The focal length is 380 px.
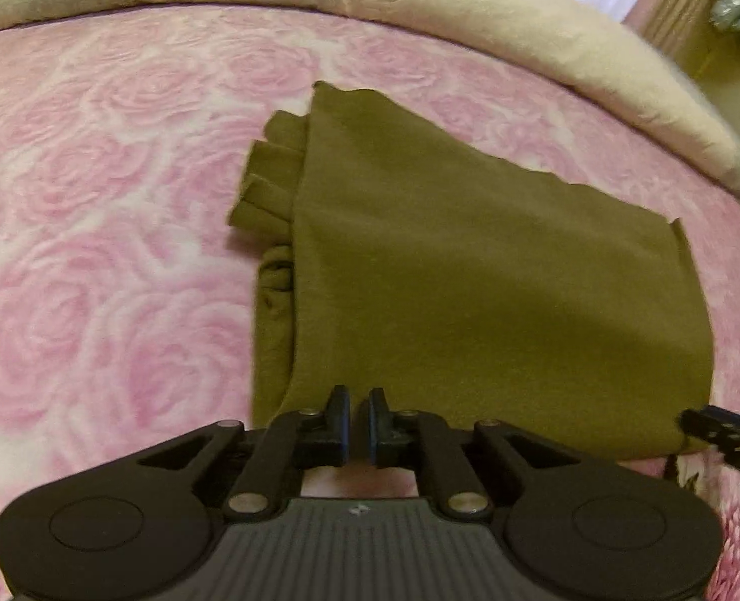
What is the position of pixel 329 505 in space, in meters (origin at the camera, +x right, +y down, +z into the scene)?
(-0.007, 0.037, 0.060)

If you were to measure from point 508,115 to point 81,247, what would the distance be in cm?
41.7

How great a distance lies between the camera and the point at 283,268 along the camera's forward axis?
0.586 ft

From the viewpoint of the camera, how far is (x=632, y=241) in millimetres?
251

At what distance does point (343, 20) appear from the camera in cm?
39.2

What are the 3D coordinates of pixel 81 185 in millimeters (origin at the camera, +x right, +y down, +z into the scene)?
(-199, -82, 192)

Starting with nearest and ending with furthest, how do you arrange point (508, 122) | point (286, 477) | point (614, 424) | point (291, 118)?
point (286, 477) < point (614, 424) < point (291, 118) < point (508, 122)

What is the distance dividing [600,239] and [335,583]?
274 millimetres

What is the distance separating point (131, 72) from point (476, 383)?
1.334 ft

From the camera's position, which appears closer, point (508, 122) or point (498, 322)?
point (498, 322)

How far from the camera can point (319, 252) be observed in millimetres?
175

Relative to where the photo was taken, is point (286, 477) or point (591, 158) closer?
point (286, 477)

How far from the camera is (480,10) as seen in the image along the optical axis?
37.8 centimetres

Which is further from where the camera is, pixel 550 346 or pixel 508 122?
pixel 508 122

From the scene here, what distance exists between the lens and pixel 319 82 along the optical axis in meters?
0.24

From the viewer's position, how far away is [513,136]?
340mm

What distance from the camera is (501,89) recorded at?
39.2 centimetres

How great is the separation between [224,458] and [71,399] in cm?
13.0

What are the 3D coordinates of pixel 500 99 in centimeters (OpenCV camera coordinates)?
(15.6, -23.8, 37.7)

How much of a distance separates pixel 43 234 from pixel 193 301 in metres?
0.13

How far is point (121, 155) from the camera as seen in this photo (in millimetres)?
212

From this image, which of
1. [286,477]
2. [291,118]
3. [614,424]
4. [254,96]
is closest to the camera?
[286,477]

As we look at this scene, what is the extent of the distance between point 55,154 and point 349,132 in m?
0.24
